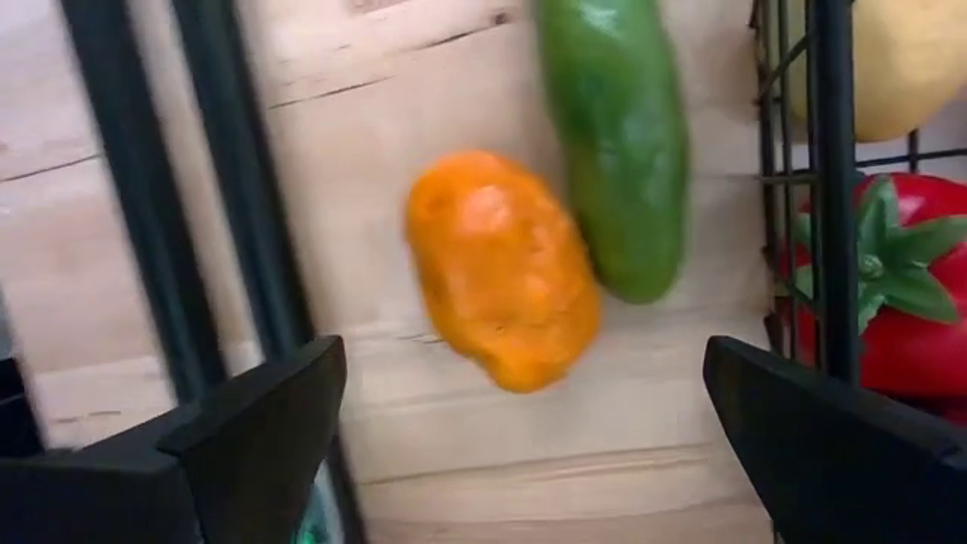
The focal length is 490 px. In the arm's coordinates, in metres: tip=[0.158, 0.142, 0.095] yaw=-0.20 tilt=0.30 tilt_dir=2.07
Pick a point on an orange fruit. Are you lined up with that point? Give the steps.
Orange fruit: at (503, 271)
Spot straight below the gripper: (550, 315)
Offset right in the picture ≈ -0.015 m
Offset up in the picture ≈ 0.014 m
Picture right, in the arm's axes = (cos(yaw), sin(yaw)) = (cos(-0.20), sin(-0.20)) = (0.980, -0.199)
Picture up, in the arm's axes = (-sin(yaw), cos(yaw)) = (0.199, 0.980)
Move = offset right * picture right + offset up * picture up = -0.015 * (0.980, -0.199) + 0.014 * (0.199, 0.980) = (-0.012, 0.017) m
Goal = tip + move = (0.158, 0.142) + (-0.012, 0.017) = (0.146, 0.159) m
Length of the move = sqrt((-0.012)^2 + 0.017^2) = 0.021 m
Lined up (within 0.02 m)? 0.021 >= 0.02, so no
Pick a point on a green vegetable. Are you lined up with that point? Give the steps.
Green vegetable: at (615, 144)
Spot straight below the gripper: (550, 315)
Offset right in the picture ≈ 0.020 m
Offset up in the picture ≈ 0.056 m
Picture right, in the arm's axes = (cos(yaw), sin(yaw)) = (cos(-0.20), sin(-0.20)) = (0.980, -0.199)
Picture up, in the arm's axes = (-sin(yaw), cos(yaw)) = (0.199, 0.980)
Move = offset right * picture right + offset up * picture up = 0.020 * (0.980, -0.199) + 0.056 * (0.199, 0.980) = (0.031, 0.051) m
Goal = tip + move = (0.158, 0.142) + (0.031, 0.051) = (0.189, 0.193) m
Length of the move = sqrt(0.031^2 + 0.051^2) = 0.060 m
Lined up (within 0.02 m)? 0.060 >= 0.02, so no
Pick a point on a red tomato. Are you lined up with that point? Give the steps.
Red tomato: at (907, 302)
Spot straight below the gripper: (550, 315)
Offset right in the picture ≈ 0.104 m
Offset up in the picture ≈ 0.006 m
Picture right, in the arm's axes = (cos(yaw), sin(yaw)) = (cos(-0.20), sin(-0.20)) = (0.980, -0.199)
Picture up, in the arm's axes = (-sin(yaw), cos(yaw)) = (0.199, 0.980)
Move = offset right * picture right + offset up * picture up = 0.104 * (0.980, -0.199) + 0.006 * (0.199, 0.980) = (0.103, -0.015) m
Goal = tip + move = (0.158, 0.142) + (0.103, -0.015) = (0.261, 0.127) m
Length of the move = sqrt(0.103^2 + (-0.015)^2) = 0.104 m
Lined up (within 0.02 m)? 0.104 >= 0.02, so no
